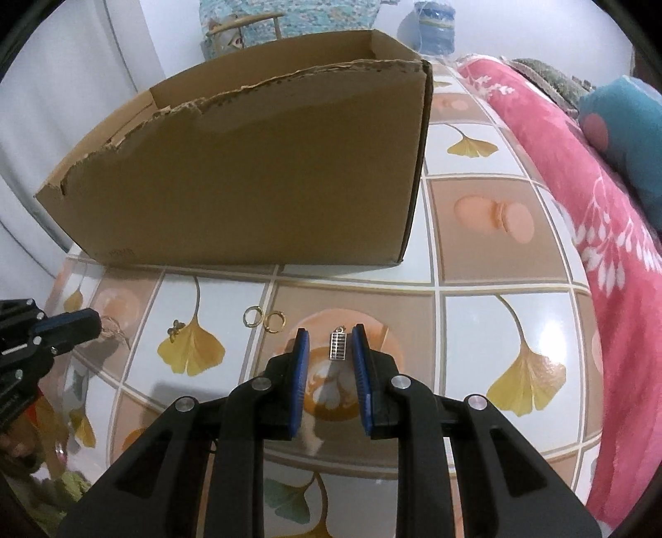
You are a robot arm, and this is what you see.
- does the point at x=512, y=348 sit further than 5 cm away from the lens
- Yes
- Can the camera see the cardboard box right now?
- Yes
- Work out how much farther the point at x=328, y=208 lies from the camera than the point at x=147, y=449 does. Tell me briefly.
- 7.0 cm.
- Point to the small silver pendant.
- x=337, y=346
